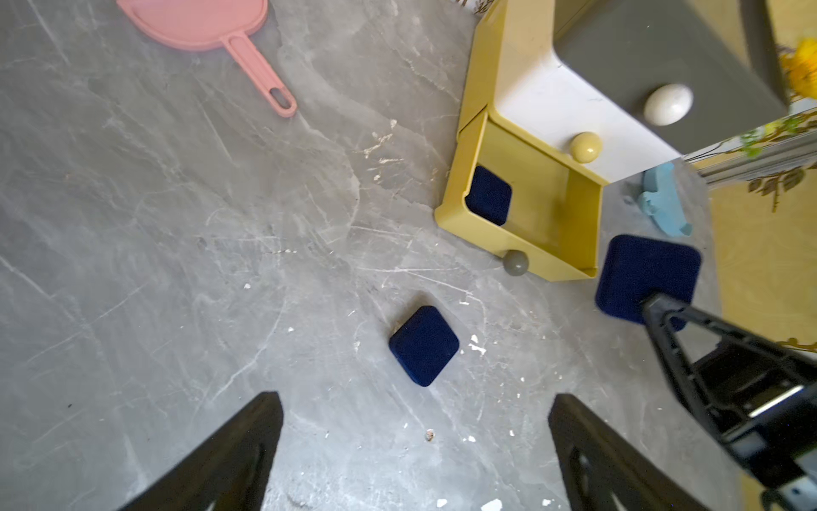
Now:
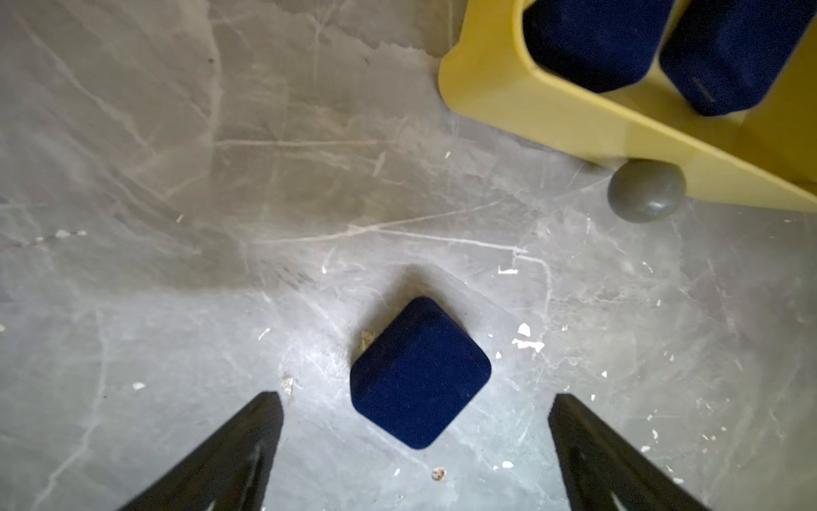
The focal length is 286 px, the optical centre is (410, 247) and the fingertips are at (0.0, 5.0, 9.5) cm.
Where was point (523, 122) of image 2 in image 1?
[466, 232]
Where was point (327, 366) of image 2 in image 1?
[377, 338]
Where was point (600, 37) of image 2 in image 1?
[488, 208]
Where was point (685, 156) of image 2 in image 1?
[527, 248]
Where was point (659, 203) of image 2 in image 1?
[519, 265]
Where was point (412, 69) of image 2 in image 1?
[424, 211]
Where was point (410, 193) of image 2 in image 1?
[421, 258]
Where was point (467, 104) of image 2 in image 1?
[444, 223]
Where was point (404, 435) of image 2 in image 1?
[417, 373]
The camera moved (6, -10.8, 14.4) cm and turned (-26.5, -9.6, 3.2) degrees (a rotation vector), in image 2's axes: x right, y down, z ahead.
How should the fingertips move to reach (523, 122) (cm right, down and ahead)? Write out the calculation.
In image 1: (466, 232)
Lens distortion: small, but non-square pixels can throw off triangulation
Depth by eye ≈ 12.1 cm
Right of the camera ≈ 4.8 cm
Down from the camera ≈ -5.0 cm
Offset = (right, down, depth) − fingertips = (4.8, -5.0, 12.1) − (0.0, 5.0, 9.5) = (4.8, -10.0, 2.6) cm
Between the fingers? no
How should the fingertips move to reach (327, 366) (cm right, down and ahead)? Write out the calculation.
In image 1: (377, 338)
Lens distortion: small
Corrected for the turn = (377, 338) rotated by (26.5, 9.6, -3.2) degrees = (427, 202)
Shift in y = 202 − 366 = -164 px
Pixels from centre = 202 − 247 = -45 px
Depth = (focal length × move down − pixels from centre × move ahead) ÷ shift = (286 × (-10.8) − (-45) × 14.4) ÷ (-164) = (-3088.8 − (-648)) ÷ (-164) = -2440.8 ÷ (-164) = 14.9 cm
Right of the camera ≈ -4.4 cm
Down from the camera ≈ 5.8 cm
Offset = (right, down, depth) − fingertips = (-4.4, 5.8, 14.9) − (0.0, 5.0, 9.5) = (-4.4, 0.8, 5.4) cm
Between the fingers? no
